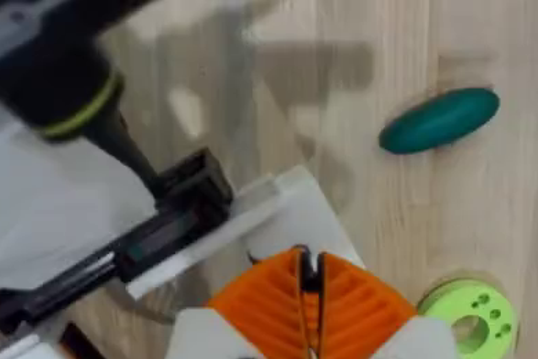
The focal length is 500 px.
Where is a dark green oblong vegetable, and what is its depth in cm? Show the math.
Location: (449, 116)
Opposite edges: (383, 147), (496, 95)
Size in pixels = √((496 − 383)² + (147 − 95)²) = 124 px
Actual size ≈ 8.9 cm
Depth = focal length × actual size ÷ size in pixels = 500 × 8.9 ÷ 124 = 35.9 cm
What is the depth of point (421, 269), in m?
0.430
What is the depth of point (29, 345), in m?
0.214
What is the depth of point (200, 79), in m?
0.360
